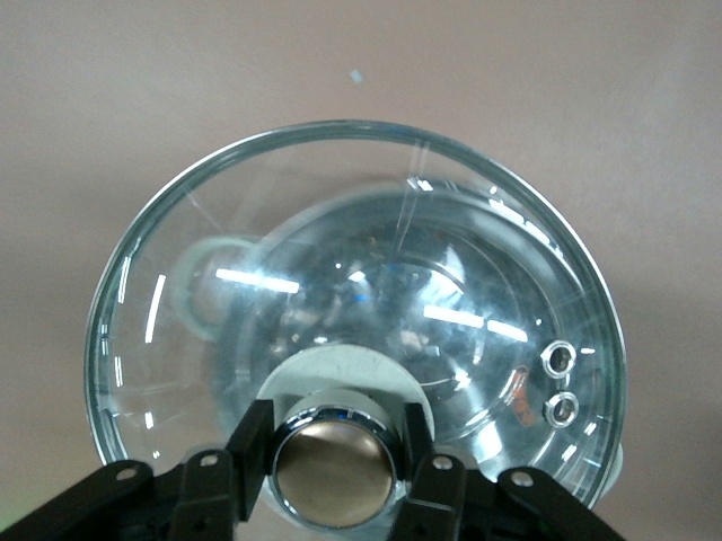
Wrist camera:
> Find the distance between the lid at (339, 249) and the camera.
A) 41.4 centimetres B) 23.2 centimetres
B)
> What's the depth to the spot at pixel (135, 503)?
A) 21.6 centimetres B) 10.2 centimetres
B)
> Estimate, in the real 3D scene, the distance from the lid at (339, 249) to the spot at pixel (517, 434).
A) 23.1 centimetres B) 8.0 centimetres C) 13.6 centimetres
C)
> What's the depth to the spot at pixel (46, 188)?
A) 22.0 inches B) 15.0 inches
B)
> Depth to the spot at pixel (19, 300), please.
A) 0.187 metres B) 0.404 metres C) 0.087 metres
B)
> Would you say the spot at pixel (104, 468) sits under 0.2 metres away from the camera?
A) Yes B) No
A)
